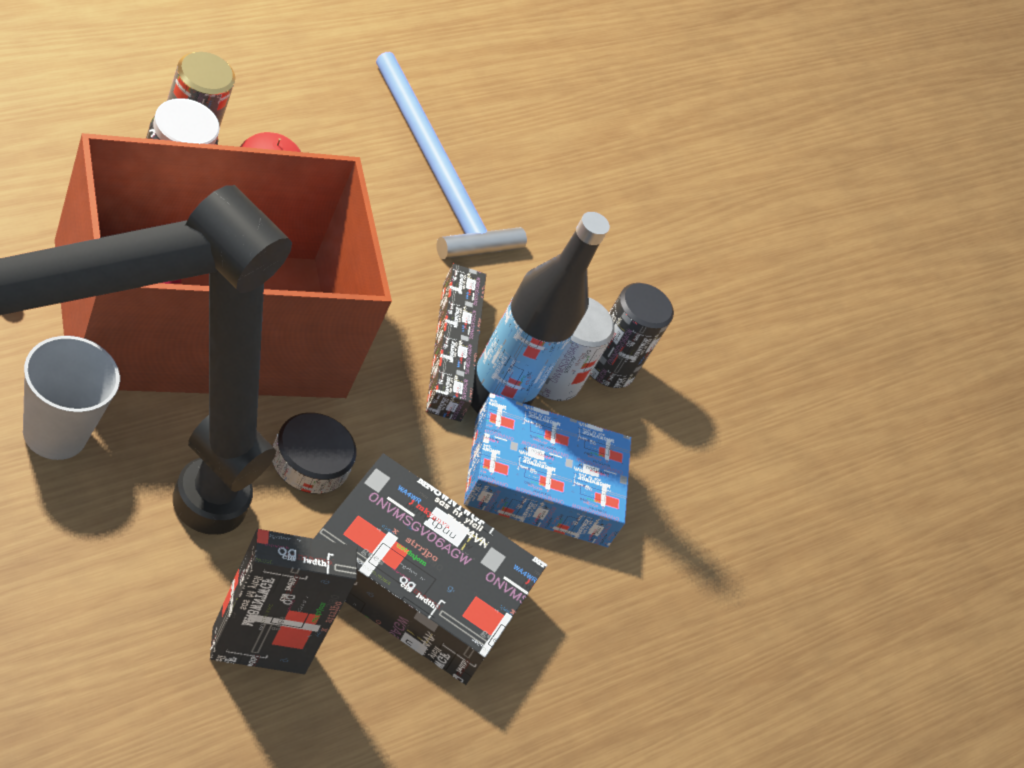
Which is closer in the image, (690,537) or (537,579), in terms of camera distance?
(537,579)

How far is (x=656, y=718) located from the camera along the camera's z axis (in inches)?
78.44

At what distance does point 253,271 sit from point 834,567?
945 millimetres

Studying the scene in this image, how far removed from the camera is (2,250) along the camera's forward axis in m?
2.066

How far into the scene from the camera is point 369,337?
6.642ft

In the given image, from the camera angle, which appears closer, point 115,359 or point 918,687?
point 115,359

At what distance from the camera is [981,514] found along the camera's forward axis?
7.671ft

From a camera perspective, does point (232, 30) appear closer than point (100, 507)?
No

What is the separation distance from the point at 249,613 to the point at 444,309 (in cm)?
53.5

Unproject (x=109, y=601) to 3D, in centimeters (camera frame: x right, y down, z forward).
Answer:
(-38.7, 20.9, 185.5)

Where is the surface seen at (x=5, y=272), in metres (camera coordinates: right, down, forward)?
(-0.397, -0.087, 1.514)

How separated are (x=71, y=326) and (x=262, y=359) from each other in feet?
0.650

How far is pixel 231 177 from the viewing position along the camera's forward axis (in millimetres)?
2067

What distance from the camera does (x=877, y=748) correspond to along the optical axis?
206.8 centimetres

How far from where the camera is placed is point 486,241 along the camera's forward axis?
229.2 centimetres

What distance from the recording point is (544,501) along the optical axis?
2.055 metres

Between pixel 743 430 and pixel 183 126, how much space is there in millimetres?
740
